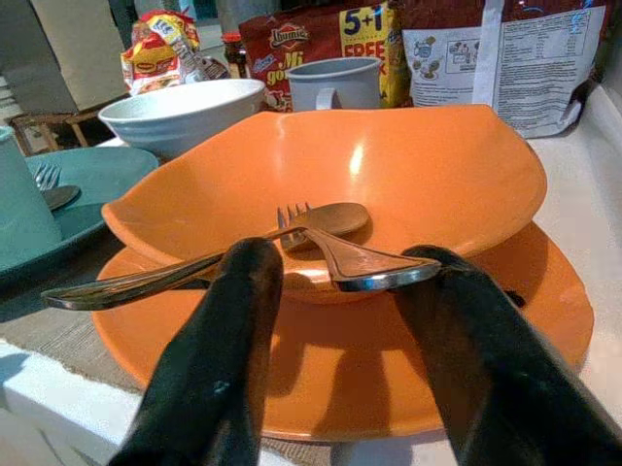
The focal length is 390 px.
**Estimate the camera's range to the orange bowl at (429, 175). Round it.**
21 cm

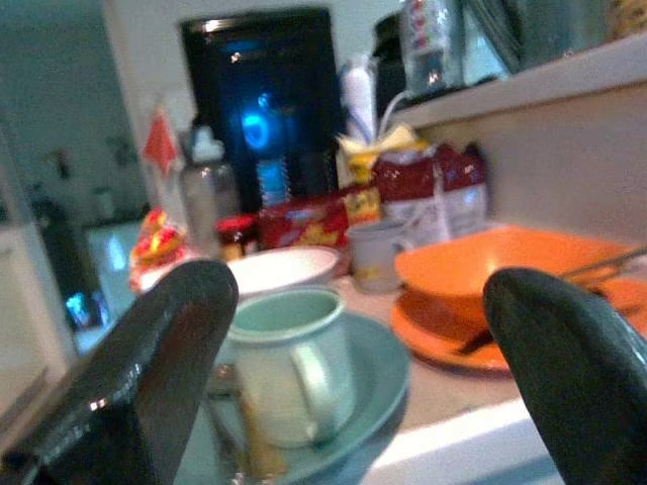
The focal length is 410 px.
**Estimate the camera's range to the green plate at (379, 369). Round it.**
30 cm

